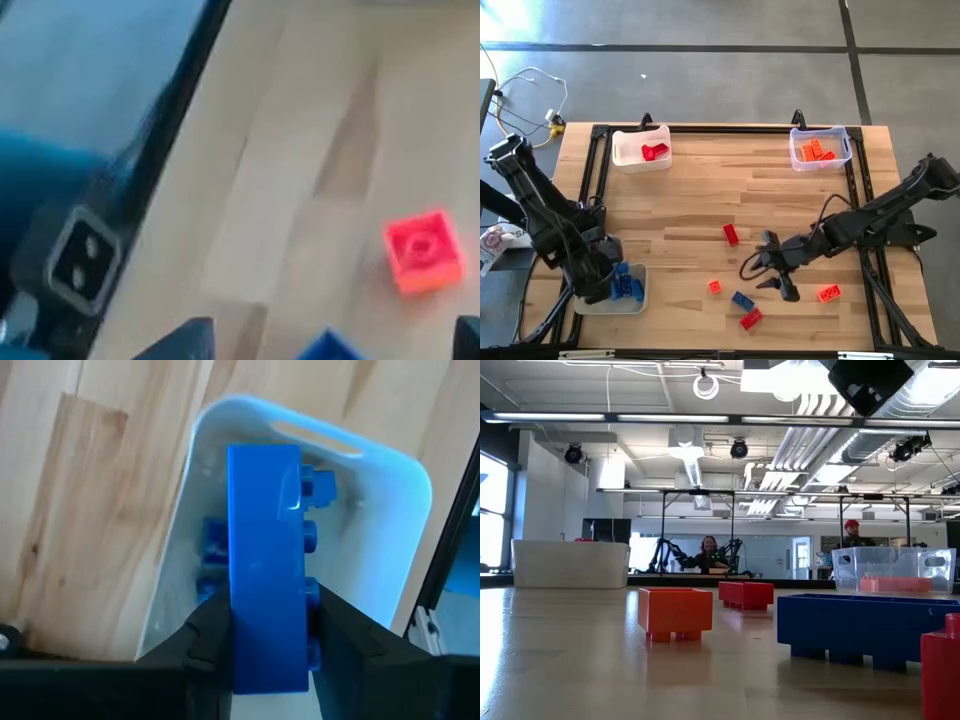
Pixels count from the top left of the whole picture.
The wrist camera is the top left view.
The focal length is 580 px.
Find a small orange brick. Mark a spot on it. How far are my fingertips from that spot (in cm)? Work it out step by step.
Where the fingertips would meet: pixel (342, 340), depth: about 10.9 cm
Small orange brick: pixel (421, 253), depth: about 28.0 cm
Forward = object depth - fingertip depth = 28.0 - 10.9 = 17.1 cm
Right of the fingertips: about 5.5 cm
Down from the fingertips: about -1.3 cm
Distance = sqrt(forward^2 + right^2 + down^2) = sqrt(17.1^2 + 5.5^2 + (-1.3)^2) = 18.0 cm
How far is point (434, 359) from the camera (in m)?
0.269
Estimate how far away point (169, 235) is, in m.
0.342
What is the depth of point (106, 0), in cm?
162.9
